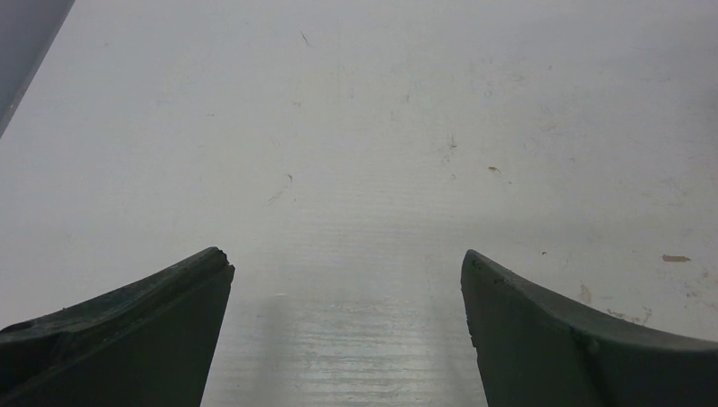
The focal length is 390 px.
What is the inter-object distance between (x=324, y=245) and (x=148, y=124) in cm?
14.4

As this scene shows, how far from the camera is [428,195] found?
0.216 m

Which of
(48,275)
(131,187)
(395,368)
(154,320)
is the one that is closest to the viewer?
(154,320)

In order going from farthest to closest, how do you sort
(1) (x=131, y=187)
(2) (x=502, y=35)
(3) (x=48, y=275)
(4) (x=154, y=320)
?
1. (2) (x=502, y=35)
2. (1) (x=131, y=187)
3. (3) (x=48, y=275)
4. (4) (x=154, y=320)

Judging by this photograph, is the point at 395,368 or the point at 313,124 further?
the point at 313,124

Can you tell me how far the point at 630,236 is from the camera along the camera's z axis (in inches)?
7.86

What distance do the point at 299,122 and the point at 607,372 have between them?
0.695 feet

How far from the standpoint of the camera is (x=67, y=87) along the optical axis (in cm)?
26.6

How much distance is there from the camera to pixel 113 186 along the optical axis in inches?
8.87

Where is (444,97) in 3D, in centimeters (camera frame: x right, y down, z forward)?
(5.4, -6.7, 25.0)

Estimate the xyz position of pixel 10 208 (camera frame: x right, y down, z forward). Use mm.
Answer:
(-201, 3, 220)

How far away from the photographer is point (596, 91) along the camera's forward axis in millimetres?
248

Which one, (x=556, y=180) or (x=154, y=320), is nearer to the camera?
(x=154, y=320)

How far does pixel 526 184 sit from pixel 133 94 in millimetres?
256

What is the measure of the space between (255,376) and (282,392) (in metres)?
0.014

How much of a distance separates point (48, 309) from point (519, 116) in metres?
0.279

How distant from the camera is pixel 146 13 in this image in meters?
0.303

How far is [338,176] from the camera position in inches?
8.82

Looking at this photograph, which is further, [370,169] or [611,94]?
[611,94]

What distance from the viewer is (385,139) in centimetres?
23.6

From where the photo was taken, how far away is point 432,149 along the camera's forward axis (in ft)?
0.758

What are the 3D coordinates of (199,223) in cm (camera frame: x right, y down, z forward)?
(-8.7, 1.1, 21.2)

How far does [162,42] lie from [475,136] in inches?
9.19
